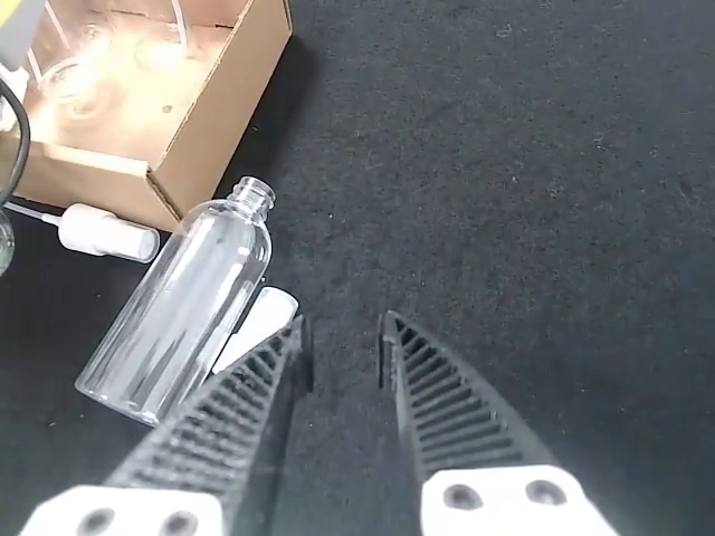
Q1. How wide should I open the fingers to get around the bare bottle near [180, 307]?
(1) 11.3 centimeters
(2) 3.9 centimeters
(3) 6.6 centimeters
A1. 2

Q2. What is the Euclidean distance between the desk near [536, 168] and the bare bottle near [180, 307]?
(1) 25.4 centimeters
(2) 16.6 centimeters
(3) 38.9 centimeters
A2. 2

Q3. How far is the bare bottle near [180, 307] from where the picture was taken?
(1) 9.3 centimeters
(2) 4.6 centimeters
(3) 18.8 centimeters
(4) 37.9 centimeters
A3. 3

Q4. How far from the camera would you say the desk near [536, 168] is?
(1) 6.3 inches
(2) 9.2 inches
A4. 2

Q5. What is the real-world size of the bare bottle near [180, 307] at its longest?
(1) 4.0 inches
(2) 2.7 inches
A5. 1

